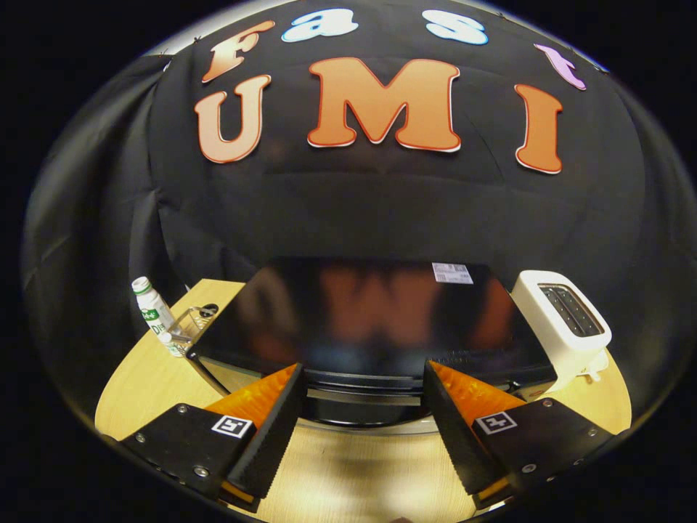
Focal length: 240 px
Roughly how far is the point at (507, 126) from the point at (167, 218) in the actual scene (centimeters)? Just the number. 115.7
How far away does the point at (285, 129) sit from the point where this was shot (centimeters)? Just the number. 49.3
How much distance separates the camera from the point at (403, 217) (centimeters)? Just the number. 56.1
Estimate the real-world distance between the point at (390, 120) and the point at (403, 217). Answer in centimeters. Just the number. 27.1
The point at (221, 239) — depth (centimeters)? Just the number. 73.1
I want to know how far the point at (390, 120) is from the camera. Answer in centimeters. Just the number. 43.7
